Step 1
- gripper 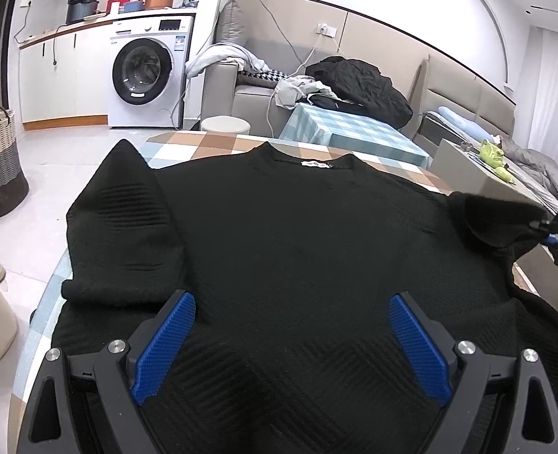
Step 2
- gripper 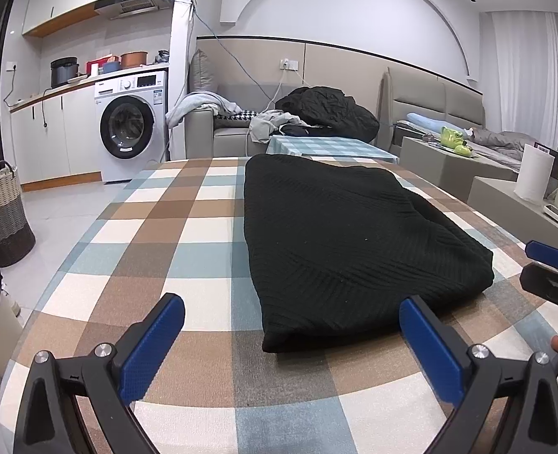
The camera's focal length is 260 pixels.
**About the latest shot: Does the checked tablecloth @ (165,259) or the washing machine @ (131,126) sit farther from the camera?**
Farther: the washing machine

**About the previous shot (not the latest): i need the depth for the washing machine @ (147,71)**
Its depth is about 152.2 cm.

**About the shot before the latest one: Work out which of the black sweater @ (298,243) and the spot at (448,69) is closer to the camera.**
That would be the black sweater @ (298,243).

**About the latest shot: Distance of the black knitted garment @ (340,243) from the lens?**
Roughly 27.5 cm from the viewpoint.

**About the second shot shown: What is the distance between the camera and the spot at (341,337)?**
The camera is 18.6 cm from the spot at (341,337).

